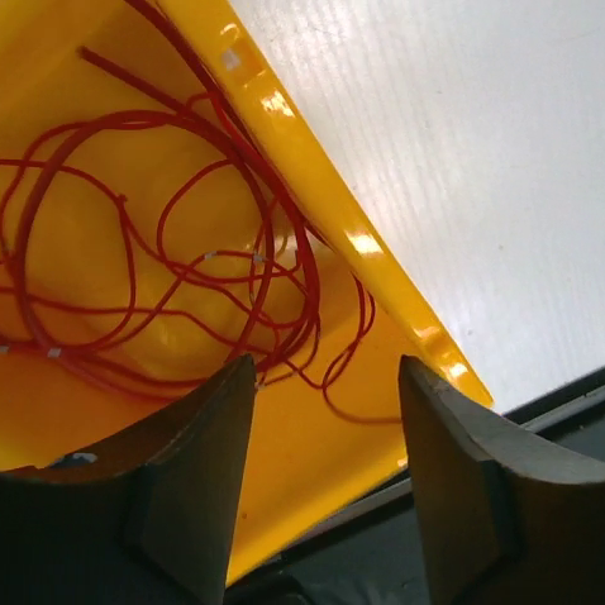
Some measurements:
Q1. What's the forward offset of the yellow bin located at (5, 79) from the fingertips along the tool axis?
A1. The yellow bin is 5.9 cm ahead.

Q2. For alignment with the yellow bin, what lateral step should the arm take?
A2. 9.2 cm left, more or less.

